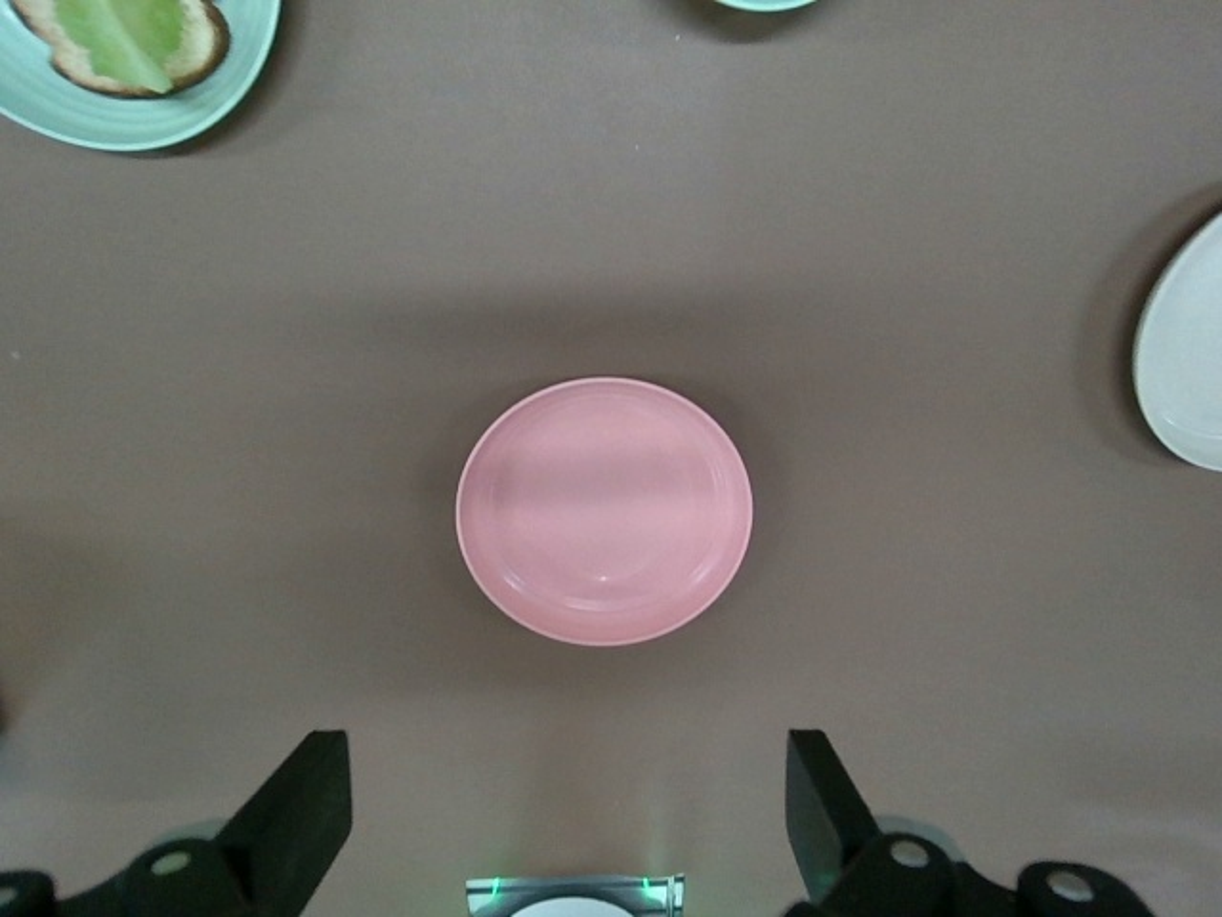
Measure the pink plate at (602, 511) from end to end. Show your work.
Actual size ≈ 19.8 cm
Opposite edges: (457, 512), (753, 512)
Size in pixels = 753 - 457 = 296 px
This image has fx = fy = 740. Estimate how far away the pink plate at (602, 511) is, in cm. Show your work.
Distance from the camera = focal length × actual size / size in pixels = 740 × 19.8 / 296 = 49.5 cm
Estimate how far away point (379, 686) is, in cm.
56.6
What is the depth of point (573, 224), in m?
0.446
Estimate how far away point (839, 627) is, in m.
0.567
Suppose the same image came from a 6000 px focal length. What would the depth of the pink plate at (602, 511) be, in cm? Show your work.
Distance from the camera = focal length × actual size / size in pixels = 6000 × 19.8 / 296 = 401.4 cm
